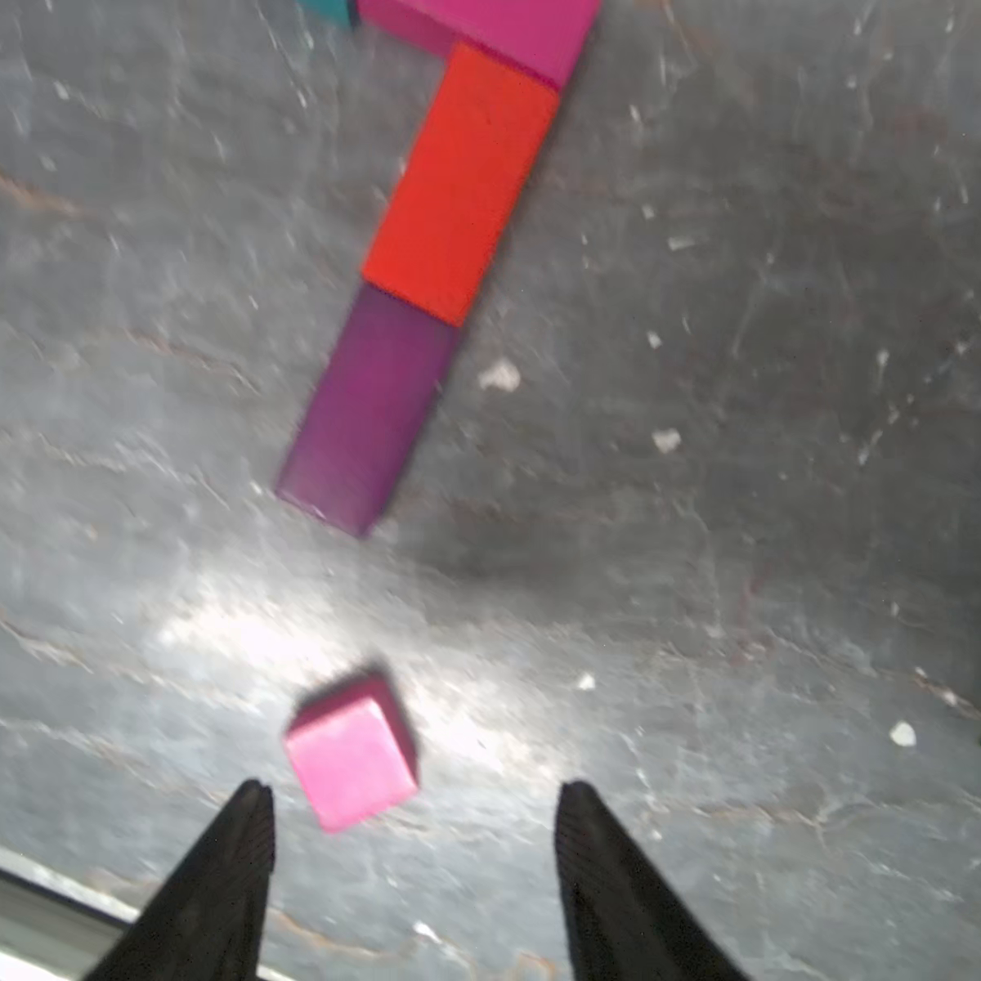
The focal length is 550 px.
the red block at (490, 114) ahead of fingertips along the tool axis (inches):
4
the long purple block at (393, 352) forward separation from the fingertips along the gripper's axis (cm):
9
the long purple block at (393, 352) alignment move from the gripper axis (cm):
left by 1, up by 5
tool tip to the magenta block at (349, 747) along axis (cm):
5
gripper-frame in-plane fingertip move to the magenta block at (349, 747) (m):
left by 0.02, down by 0.04
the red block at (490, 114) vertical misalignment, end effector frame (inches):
up by 4
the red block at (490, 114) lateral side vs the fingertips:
right
